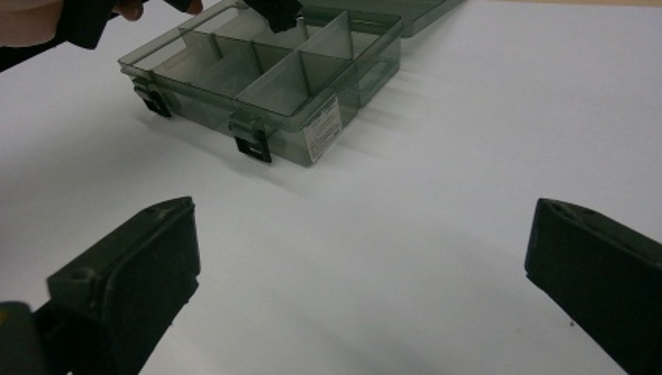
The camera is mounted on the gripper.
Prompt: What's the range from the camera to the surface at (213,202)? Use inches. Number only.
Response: 8.3

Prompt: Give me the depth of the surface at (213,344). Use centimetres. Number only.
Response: 15.3

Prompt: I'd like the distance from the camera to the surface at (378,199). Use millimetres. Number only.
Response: 191

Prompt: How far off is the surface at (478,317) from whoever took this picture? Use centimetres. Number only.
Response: 14.2

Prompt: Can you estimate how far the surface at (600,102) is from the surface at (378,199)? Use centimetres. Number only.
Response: 15.6

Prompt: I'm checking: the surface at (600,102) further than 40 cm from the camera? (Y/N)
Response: N

